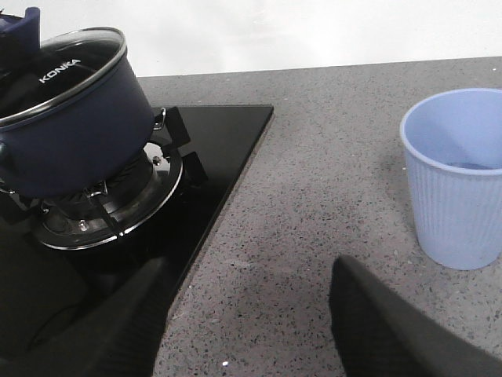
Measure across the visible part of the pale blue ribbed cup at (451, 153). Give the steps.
Real span ≈ 12.2 cm
Edge pixels: (451, 91), (451, 267)
Apparent span = 267 − 91 = 176 px
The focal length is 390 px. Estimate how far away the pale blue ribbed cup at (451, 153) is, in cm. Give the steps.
Distance from the camera = focal length × real span ÷ apparent span = 390 × 12.2 ÷ 176 = 27.0 cm
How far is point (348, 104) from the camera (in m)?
0.46
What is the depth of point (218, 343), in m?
0.28
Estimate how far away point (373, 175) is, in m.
0.37
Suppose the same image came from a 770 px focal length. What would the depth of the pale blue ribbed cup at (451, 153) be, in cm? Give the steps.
Distance from the camera = focal length × real span ÷ apparent span = 770 × 12.2 ÷ 176 = 53.4 cm
